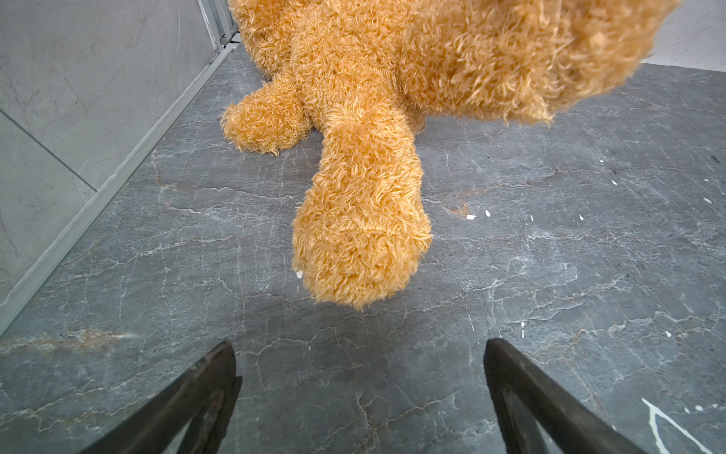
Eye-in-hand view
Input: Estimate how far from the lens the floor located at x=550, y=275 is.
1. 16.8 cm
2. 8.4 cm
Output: 1. 16.8 cm
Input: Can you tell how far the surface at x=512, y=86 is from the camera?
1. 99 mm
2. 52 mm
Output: 1. 99 mm
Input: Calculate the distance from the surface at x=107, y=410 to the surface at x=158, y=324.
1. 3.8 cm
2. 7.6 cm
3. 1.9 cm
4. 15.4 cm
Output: 1. 3.8 cm
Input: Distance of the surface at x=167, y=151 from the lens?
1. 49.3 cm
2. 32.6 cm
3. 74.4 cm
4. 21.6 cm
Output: 4. 21.6 cm
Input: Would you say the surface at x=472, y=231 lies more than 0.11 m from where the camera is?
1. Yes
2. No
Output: 1. Yes
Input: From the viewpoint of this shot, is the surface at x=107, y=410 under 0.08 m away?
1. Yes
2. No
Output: 2. No
